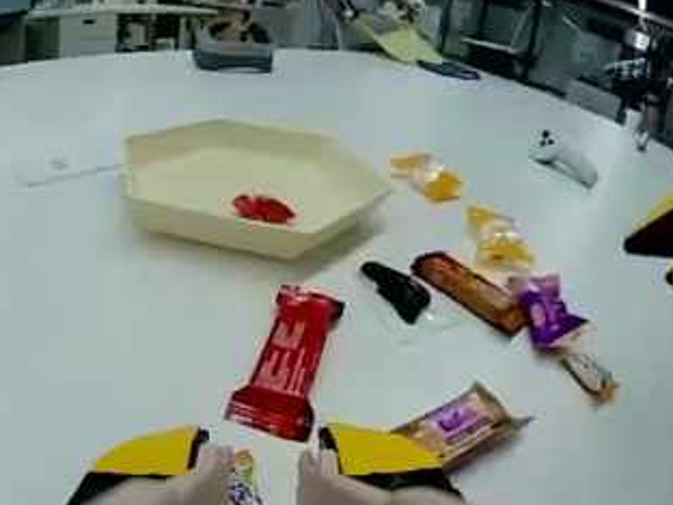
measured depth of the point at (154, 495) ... 0.072 m
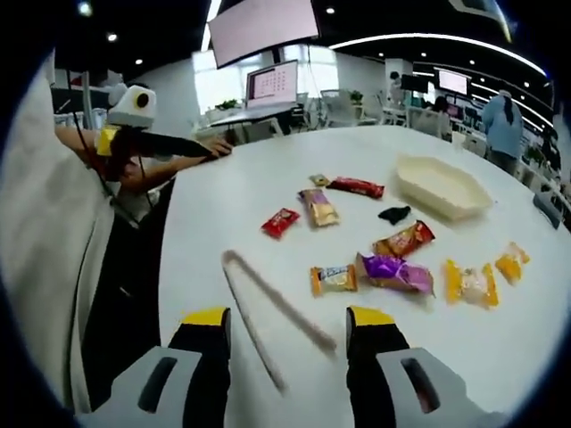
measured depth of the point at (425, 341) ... 0.099 m
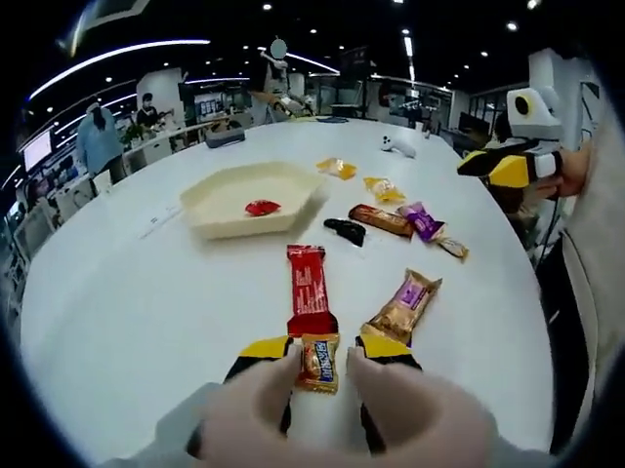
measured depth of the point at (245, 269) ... 0.202 m
